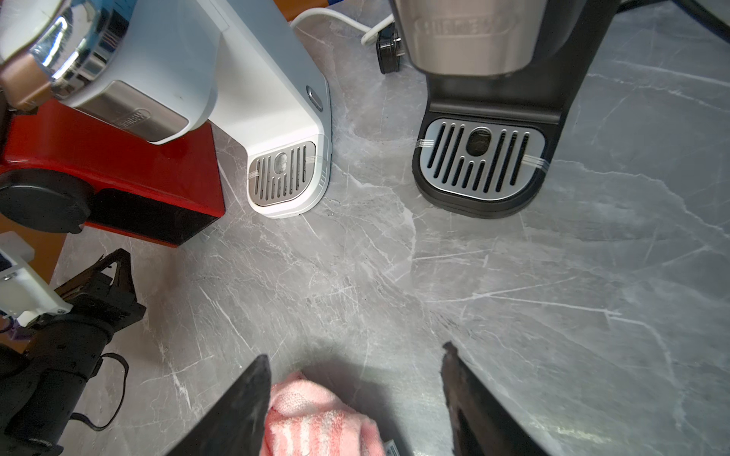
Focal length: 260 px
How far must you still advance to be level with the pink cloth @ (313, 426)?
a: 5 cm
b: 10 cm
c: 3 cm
a: 5 cm
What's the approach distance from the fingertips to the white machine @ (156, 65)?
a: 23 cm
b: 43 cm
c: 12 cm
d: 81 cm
c: 12 cm
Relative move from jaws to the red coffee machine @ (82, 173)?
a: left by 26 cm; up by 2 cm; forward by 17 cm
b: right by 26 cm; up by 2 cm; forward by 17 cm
a: left by 26 cm; up by 2 cm; forward by 17 cm
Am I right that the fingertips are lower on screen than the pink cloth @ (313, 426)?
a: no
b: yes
a: no
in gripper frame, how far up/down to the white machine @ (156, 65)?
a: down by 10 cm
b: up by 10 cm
b: up by 10 cm
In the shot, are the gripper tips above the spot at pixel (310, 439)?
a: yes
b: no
a: yes
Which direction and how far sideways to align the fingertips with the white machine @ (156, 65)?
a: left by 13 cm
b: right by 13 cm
a: left by 13 cm
